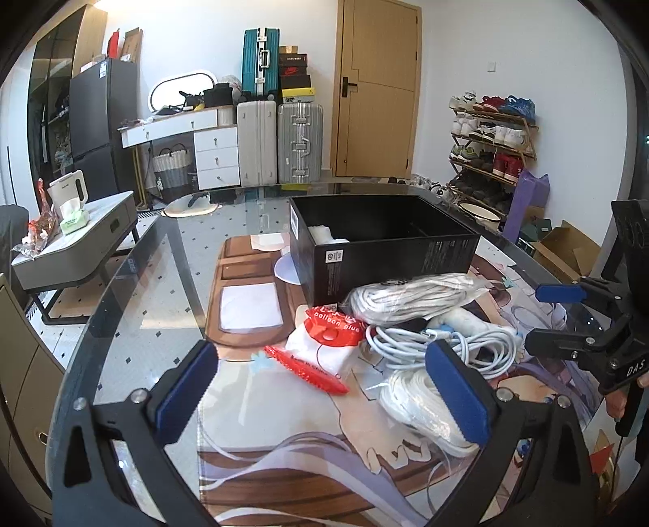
How far is the black open box @ (381, 247) from me, looking through this camera? 19.3 centimeters
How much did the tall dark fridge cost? I can't tell what it cost from a photo.
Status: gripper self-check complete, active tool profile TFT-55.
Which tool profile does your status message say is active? The active tool profile is TFT-55.
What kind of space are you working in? I'm in an indoor room that looks like part of a home, with a door, a shoe rack and suitcases in the background.
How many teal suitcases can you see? Just one.
